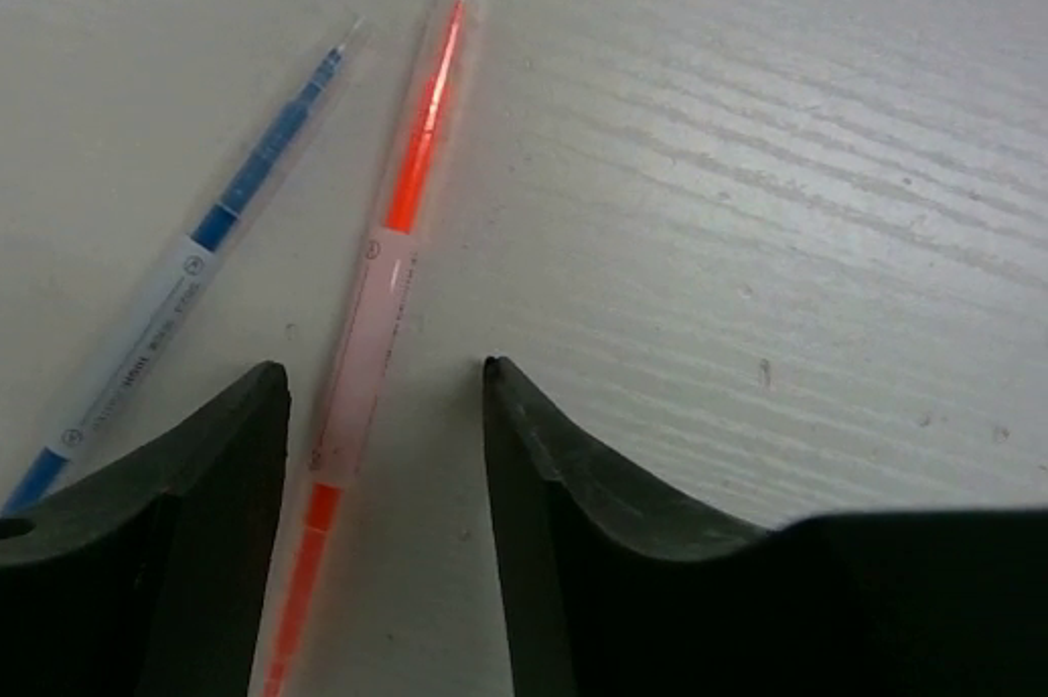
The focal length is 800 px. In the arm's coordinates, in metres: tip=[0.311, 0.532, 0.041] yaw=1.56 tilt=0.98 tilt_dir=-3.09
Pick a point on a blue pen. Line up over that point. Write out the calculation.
Blue pen: at (128, 357)
Going straight down, the gripper lands at: (387, 376)
Error right in the image ≈ -0.051 m
Error up in the image ≈ 0.003 m
Image right, in the arm's axes = (cos(yaw), sin(yaw)) = (cos(1.56), sin(1.56)) = (0.011, 1.000)
Image up, in the arm's axes = (-sin(yaw), cos(yaw)) = (-1.000, 0.011)
Move = error right * image right + error up * image up = -0.051 * (0.011, 1.000) + 0.003 * (-1.000, 0.011) = (-0.004, -0.051) m
Goal = tip + move = (0.311, 0.532) + (-0.004, -0.051) = (0.307, 0.481) m
Distance to move = sqrt((-0.004)^2 + (-0.051)^2) = 0.051 m
Lined up to begin with (within 0.02 m)? 0.051 >= 0.02, so no
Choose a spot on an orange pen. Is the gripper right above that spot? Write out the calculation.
Orange pen: at (390, 256)
Going straight down, the gripper lands at: (387, 376)
Error right in the image ≈ 0.001 m
Error up in the image ≈ 0.023 m
Image right, in the arm's axes = (cos(yaw), sin(yaw)) = (cos(1.56), sin(1.56)) = (0.011, 1.000)
Image up, in the arm's axes = (-sin(yaw), cos(yaw)) = (-1.000, 0.011)
Move = error right * image right + error up * image up = 0.001 * (0.011, 1.000) + 0.023 * (-1.000, 0.011) = (-0.023, 0.001) m
Goal = tip + move = (0.311, 0.532) + (-0.023, 0.001) = (0.288, 0.533) m
Distance to move = sqrt((-0.023)^2 + 0.001^2) = 0.023 m
Lined up (within 0.02 m)? 0.023 >= 0.02, so no
